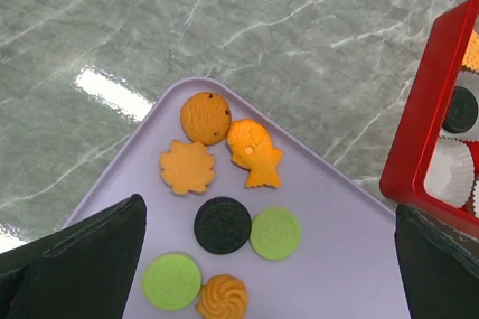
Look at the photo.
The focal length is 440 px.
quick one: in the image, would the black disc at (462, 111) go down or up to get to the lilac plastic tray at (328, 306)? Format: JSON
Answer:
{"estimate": "down"}
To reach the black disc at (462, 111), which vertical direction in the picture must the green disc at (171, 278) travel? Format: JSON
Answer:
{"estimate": "up"}
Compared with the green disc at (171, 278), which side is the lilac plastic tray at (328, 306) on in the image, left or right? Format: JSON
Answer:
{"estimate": "right"}
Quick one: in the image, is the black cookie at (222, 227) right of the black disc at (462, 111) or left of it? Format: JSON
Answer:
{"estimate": "left"}
